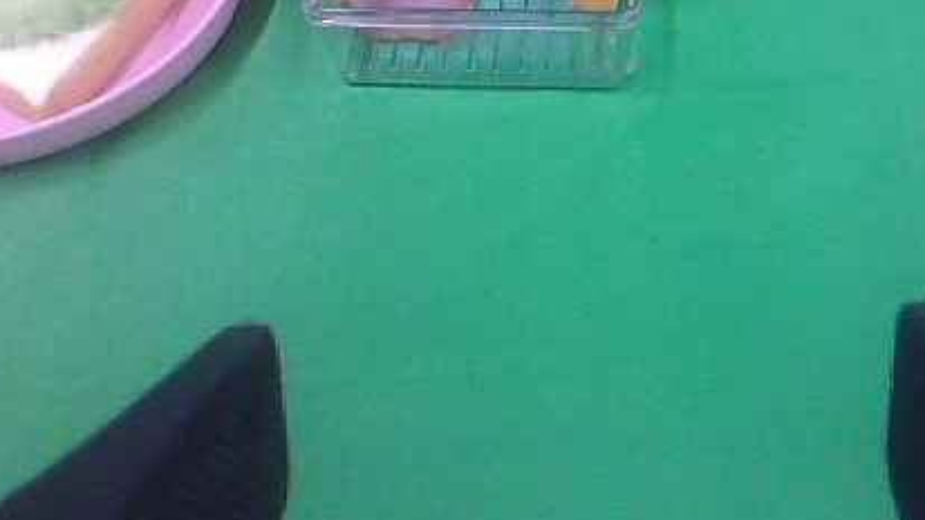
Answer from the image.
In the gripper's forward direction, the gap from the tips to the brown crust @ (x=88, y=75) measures 0.333 metres.
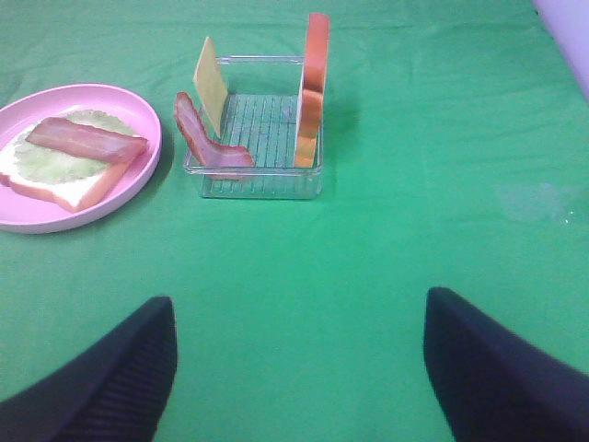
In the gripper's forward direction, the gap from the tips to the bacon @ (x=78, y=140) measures 0.383 metres.
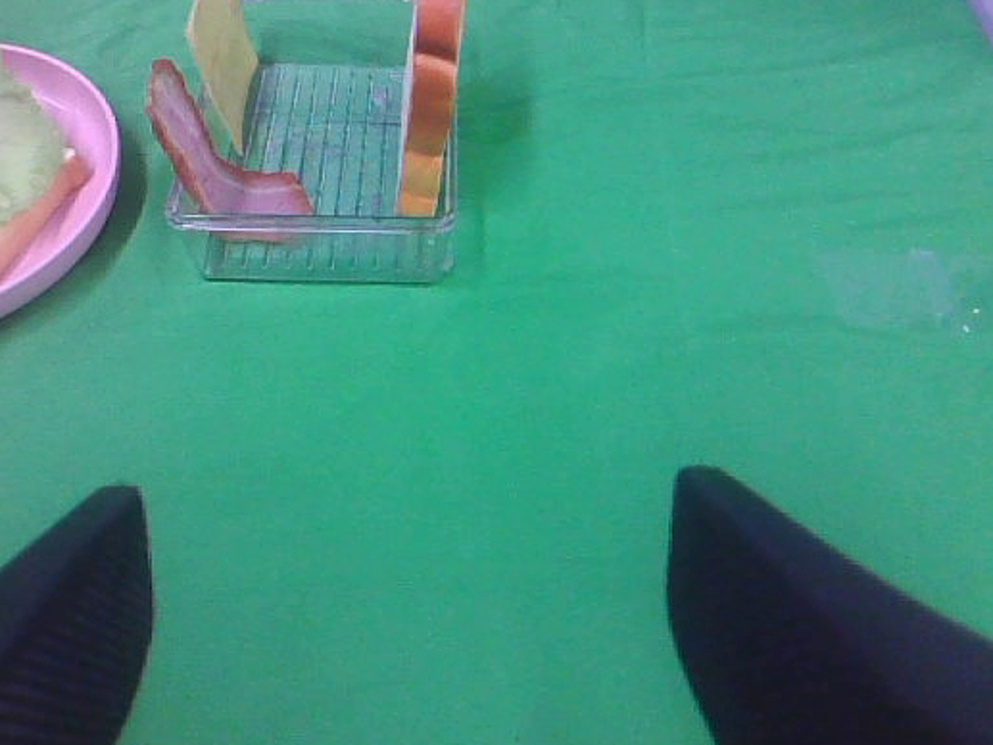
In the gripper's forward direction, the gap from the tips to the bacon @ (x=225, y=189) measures 0.381 metres.
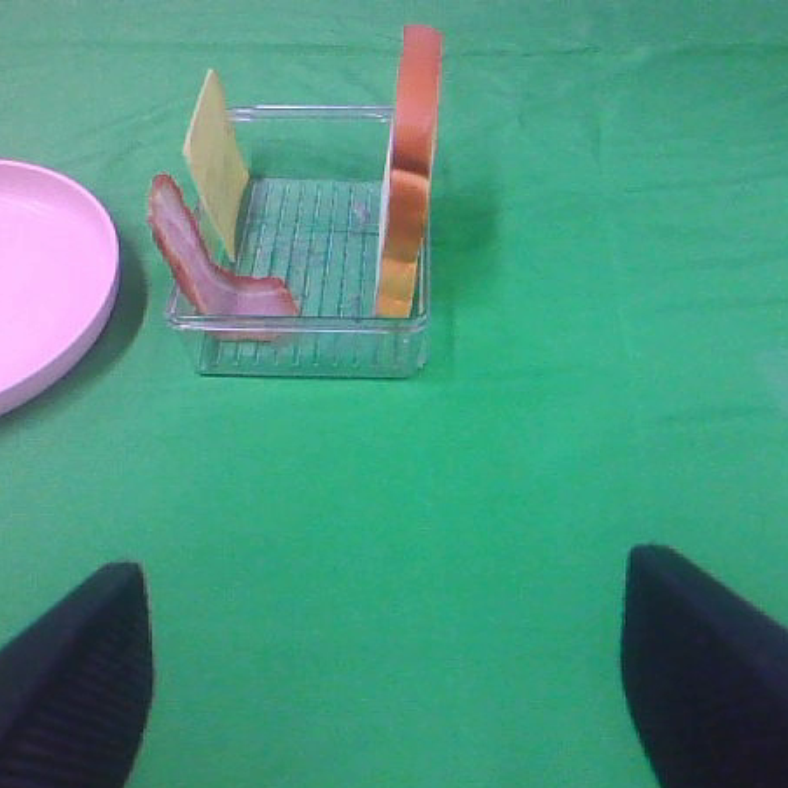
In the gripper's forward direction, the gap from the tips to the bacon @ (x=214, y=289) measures 0.377 metres.
